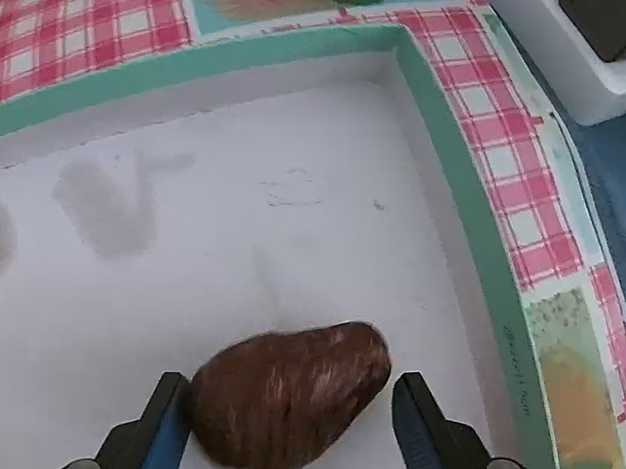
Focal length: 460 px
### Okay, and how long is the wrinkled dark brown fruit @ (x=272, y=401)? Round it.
5 centimeters

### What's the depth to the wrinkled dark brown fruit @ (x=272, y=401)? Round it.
10 centimeters

